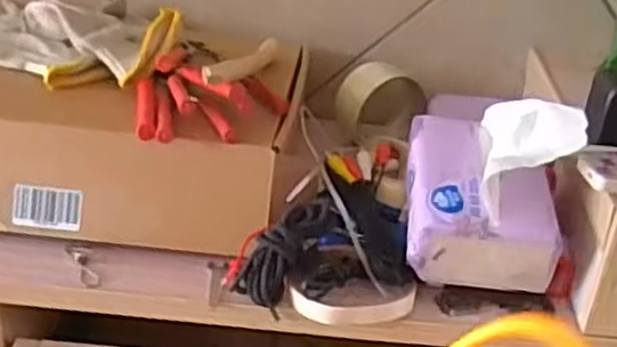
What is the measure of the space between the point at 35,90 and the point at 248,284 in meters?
0.245

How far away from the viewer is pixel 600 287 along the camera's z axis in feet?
1.753

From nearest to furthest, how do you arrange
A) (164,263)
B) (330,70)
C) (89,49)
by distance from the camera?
(164,263) < (89,49) < (330,70)

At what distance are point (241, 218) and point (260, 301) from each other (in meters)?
0.073

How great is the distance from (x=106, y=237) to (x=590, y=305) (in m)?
0.358

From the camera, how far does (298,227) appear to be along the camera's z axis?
0.554m

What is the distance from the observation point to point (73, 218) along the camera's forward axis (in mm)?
601

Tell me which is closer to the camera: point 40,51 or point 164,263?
point 164,263

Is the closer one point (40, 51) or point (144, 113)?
point (144, 113)

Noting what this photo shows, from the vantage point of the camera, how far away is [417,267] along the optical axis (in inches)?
21.90

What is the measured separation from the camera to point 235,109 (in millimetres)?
619

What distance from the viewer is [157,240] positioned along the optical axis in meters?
0.601

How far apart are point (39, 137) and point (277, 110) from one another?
0.179 m

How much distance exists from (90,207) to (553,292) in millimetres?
355

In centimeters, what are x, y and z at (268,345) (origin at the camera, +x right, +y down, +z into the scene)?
(-4.1, 17.7, 80.6)

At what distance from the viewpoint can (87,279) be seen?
0.574 meters

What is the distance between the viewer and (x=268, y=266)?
551mm

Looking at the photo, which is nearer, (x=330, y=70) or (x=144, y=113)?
(x=144, y=113)

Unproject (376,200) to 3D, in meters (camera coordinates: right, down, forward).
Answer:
(0.055, 0.022, 0.631)

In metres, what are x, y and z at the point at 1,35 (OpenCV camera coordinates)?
(-0.271, -0.120, 0.730)

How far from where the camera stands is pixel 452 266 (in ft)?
1.801

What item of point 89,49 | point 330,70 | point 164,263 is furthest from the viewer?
point 330,70

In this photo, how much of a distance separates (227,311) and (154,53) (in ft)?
0.749
